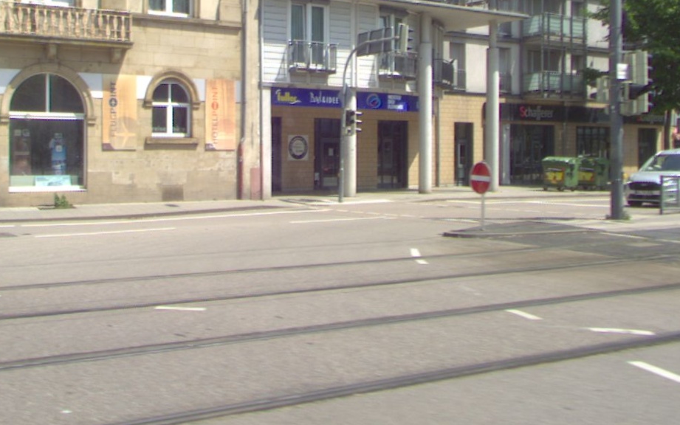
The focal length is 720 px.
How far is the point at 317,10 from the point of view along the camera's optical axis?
25899mm

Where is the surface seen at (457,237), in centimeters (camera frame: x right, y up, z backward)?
(205, -42, -1366)

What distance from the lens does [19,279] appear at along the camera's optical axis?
826cm

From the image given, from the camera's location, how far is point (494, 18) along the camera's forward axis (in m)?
30.5

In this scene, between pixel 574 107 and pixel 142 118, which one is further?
pixel 574 107

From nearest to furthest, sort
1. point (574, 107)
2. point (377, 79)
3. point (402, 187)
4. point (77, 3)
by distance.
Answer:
point (77, 3), point (377, 79), point (402, 187), point (574, 107)

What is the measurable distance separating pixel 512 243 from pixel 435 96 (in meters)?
18.8

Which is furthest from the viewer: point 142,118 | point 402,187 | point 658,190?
point 402,187

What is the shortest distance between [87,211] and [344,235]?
8.88m

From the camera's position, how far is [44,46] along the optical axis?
19.7 metres

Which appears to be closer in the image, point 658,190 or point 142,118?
point 142,118

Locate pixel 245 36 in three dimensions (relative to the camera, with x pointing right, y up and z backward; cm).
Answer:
(-313, 560, -2351)

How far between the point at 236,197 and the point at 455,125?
16732 mm

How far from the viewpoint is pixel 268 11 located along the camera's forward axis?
24.4m

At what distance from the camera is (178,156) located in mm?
22501

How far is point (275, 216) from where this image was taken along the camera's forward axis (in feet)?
63.7

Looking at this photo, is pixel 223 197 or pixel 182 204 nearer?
pixel 182 204

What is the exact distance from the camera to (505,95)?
37390 millimetres

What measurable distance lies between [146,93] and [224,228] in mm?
7867

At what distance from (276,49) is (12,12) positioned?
908cm

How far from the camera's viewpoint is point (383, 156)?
33393 mm

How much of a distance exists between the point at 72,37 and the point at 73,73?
3.44 feet

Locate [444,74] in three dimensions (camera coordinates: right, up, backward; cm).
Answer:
(425, 553, -3067)
